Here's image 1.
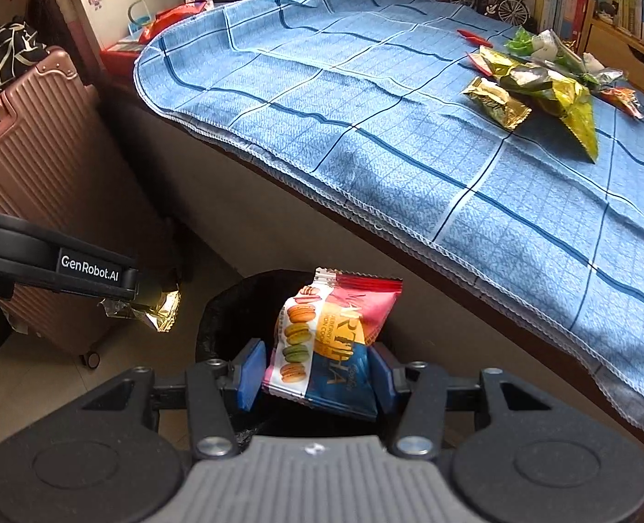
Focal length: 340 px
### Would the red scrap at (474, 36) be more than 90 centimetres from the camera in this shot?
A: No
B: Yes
A

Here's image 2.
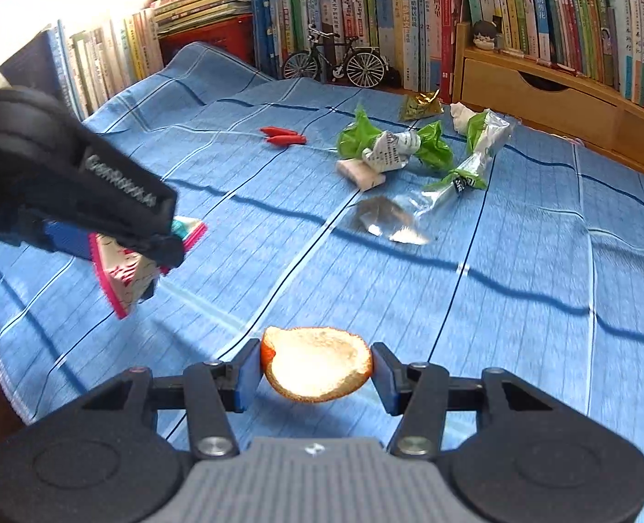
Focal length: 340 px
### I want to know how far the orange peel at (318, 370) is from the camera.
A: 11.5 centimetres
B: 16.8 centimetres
A

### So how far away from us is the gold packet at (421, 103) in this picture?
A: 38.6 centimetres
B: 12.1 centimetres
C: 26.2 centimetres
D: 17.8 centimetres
A

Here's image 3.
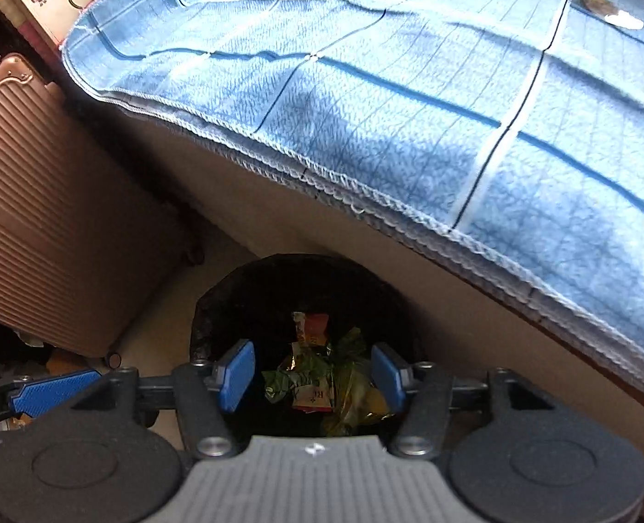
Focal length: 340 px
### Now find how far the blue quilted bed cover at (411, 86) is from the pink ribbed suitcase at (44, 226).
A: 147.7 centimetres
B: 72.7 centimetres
B

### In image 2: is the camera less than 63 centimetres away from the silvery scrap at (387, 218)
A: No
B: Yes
B

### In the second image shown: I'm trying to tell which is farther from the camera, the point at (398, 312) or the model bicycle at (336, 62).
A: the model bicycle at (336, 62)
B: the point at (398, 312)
A

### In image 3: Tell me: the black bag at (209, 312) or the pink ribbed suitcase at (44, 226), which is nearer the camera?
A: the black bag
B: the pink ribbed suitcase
A

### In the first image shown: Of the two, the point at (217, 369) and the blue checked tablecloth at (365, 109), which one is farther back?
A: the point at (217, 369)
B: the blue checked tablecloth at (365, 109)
B

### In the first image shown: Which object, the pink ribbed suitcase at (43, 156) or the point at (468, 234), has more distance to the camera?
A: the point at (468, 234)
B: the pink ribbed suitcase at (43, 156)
B

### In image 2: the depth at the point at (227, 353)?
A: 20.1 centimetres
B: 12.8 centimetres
A

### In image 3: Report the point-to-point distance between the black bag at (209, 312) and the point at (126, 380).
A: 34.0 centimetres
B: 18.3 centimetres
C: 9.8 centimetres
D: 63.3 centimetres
A

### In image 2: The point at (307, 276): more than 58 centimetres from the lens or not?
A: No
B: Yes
A

